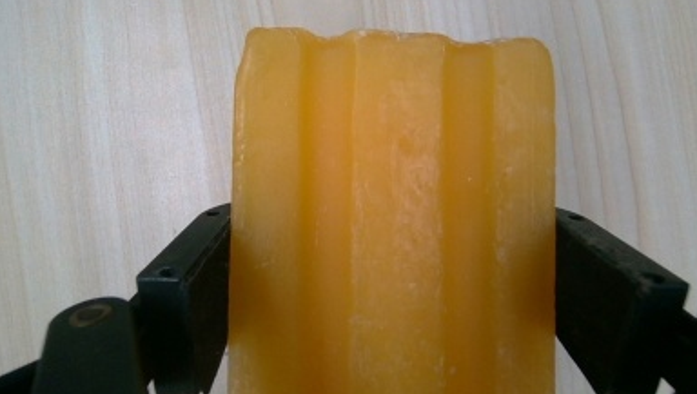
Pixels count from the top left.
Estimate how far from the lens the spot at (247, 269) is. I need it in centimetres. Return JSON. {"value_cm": 7.7}
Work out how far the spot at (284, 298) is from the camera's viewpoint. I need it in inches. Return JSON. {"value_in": 3.0}
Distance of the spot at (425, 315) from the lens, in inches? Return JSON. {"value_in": 3.0}
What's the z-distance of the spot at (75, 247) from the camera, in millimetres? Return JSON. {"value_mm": 165}
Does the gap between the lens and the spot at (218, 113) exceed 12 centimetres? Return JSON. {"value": true}
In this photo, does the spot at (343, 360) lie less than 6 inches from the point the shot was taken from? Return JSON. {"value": true}
